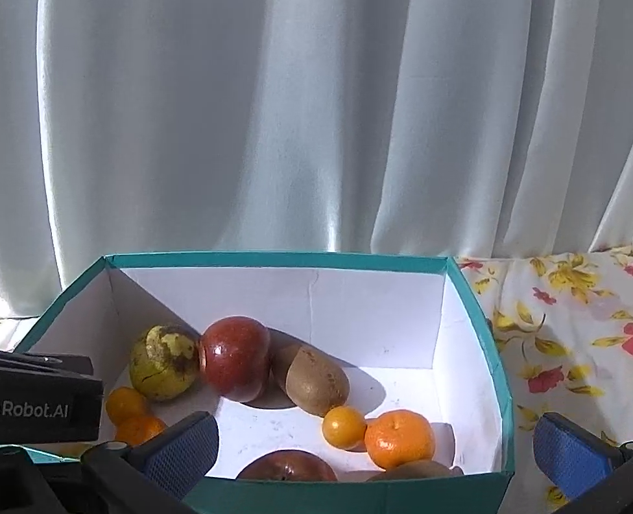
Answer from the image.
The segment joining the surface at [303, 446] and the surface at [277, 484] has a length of 0.153 m.
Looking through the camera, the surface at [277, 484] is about 0.176 m away.
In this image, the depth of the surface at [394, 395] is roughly 0.366 m.
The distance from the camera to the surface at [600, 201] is 0.548 m.
